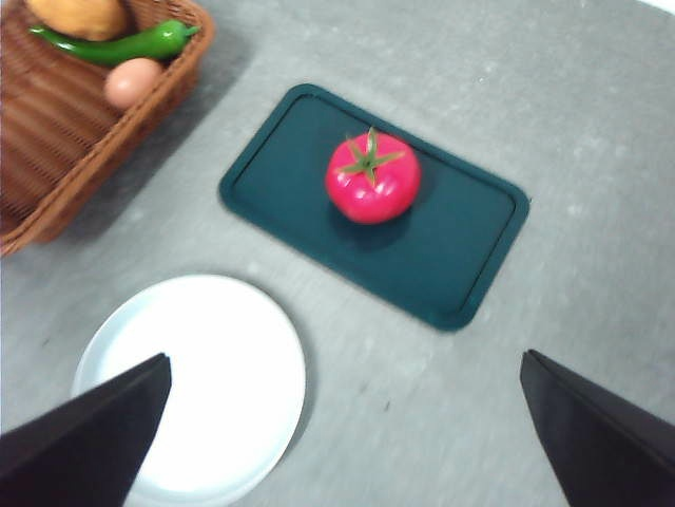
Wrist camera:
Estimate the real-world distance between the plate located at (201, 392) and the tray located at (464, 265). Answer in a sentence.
The Euclidean distance from the plate to the tray measures 25.2 centimeters.
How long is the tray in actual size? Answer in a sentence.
The longest visible dimension of the tray is 26.5 centimeters.
